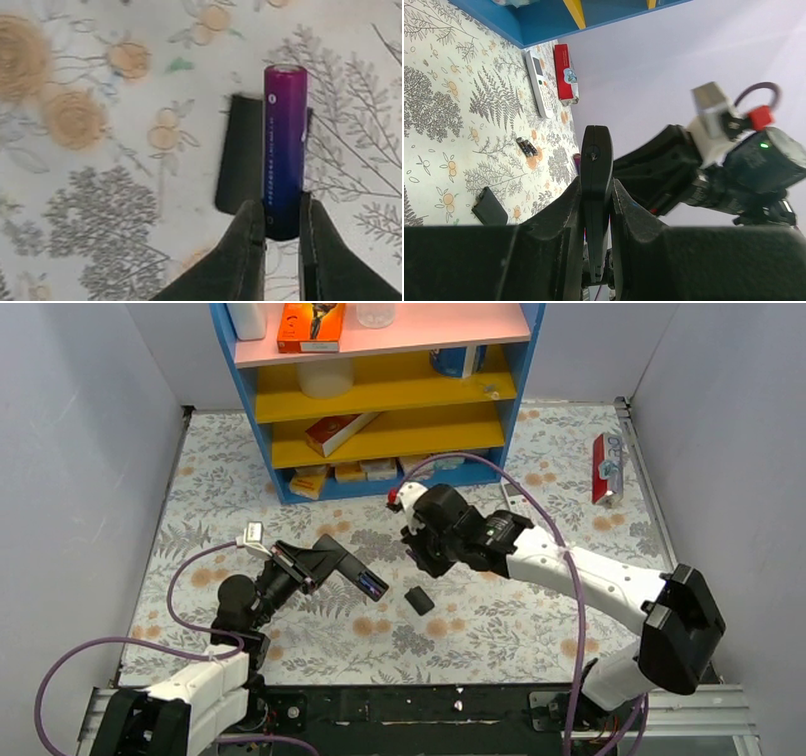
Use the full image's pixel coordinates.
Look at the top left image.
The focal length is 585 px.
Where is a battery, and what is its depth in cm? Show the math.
Location: (285, 116)
Endpoints: (284, 241), (286, 67)
Apparent size = sqrt((286 - 284)^2 + (241 - 67)^2) = 174 px
Actual size ≈ 4.3 cm
Distance = focal length * actual size / apparent size = 585 * 4.3 / 174 = 14.5 cm
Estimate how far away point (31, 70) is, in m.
0.269
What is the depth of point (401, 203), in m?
0.277
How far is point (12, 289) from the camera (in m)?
0.290
